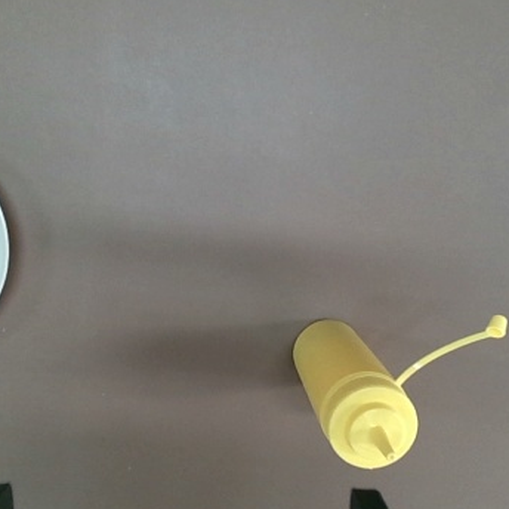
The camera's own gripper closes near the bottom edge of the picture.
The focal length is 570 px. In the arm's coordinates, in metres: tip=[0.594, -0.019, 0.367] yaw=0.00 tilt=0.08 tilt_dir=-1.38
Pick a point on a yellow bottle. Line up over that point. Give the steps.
Yellow bottle: pixel (363, 409)
Going straight down, the gripper lands at: (201, 279)
Error right in the picture ≈ 0.110 m
Error up in the picture ≈ -0.062 m
Picture right, in the arm's axes = (cos(yaw), sin(yaw)) = (cos(0.00), sin(0.00)) = (1.000, 0.000)
Picture up, in the arm's axes = (-sin(yaw), cos(yaw)) = (0.000, 1.000)
Move = error right * picture right + error up * picture up = 0.110 * (1.000, 0.000) + (-0.062) * (0.000, 1.000) = (0.110, -0.062) m
Goal = tip + move = (0.594, -0.019) + (0.110, -0.062) = (0.704, -0.081) m
Length of the move = sqrt(0.110^2 + (-0.062)^2) = 0.126 m
Lined up already (within 0.02 m)? 0.126 >= 0.02, so no
